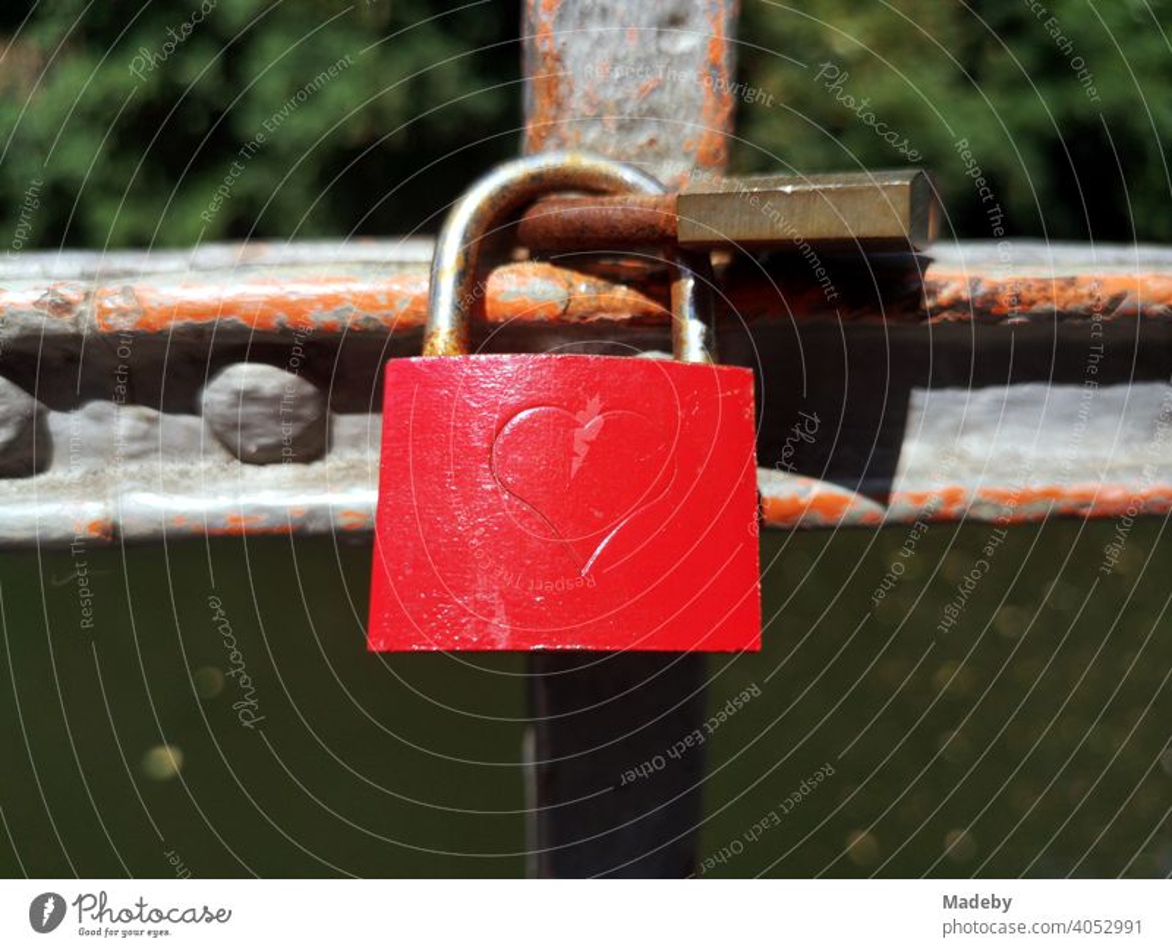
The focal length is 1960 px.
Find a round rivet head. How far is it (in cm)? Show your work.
Location: (265, 413)
Edge pixels: (204, 390), (324, 437)
Size in the image = √((324 − 204)² + (437 − 390)²) = 129 px
Actual size ≈ 1.5 cm
Distance from the camera = focal length × actual size / size in the image = 1960 × 1.5 / 129 = 22.8 cm
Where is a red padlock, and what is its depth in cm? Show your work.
Location: (561, 474)
Edge pixels: (478, 183), (614, 649)
Size in the image = √((614 − 478)² + (649 − 183)²) = 485 px
Actual size ≈ 5.1 cm
Distance from the camera = focal length × actual size / size in the image = 1960 × 5.1 / 485 = 20.6 cm
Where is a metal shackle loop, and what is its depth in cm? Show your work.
Location: (523, 192)
Edge pixels: (438, 236), (708, 265)
Size in the image = √((708 − 438)² + (265 − 236)²) = 272 px
Actual size ≈ 3.0 cm
Distance from the camera = focal length × actual size / size in the image = 1960 × 3.0 / 272 = 21.6 cm
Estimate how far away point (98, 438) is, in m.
0.234
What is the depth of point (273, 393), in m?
0.230
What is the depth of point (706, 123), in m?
0.229
